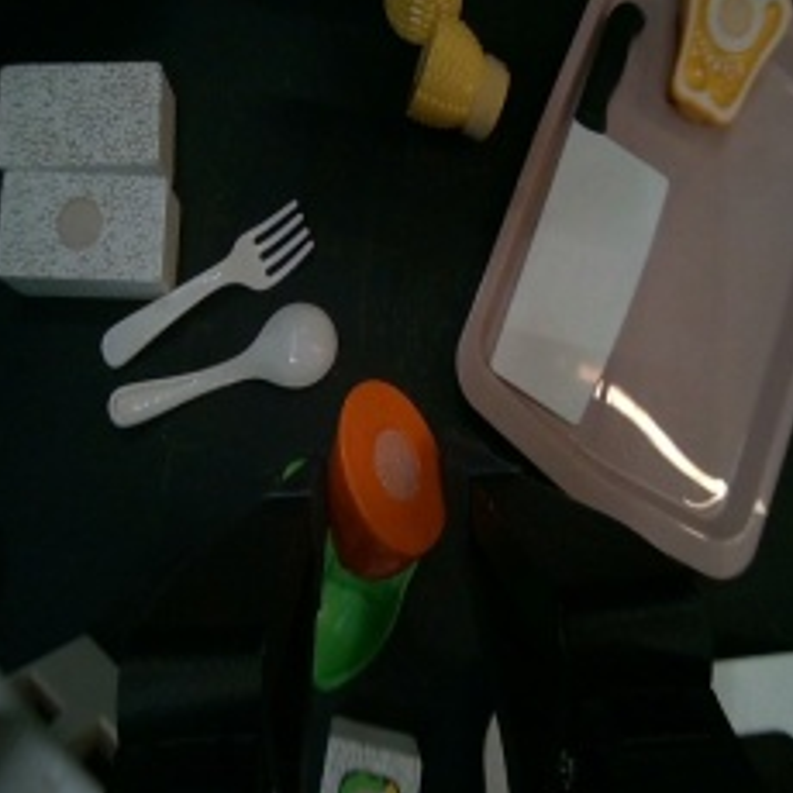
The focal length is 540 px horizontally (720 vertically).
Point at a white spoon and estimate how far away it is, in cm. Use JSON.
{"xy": [298, 346], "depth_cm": 21.2}
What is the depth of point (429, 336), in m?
0.224
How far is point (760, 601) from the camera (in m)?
0.222
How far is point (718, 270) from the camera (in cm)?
23.1
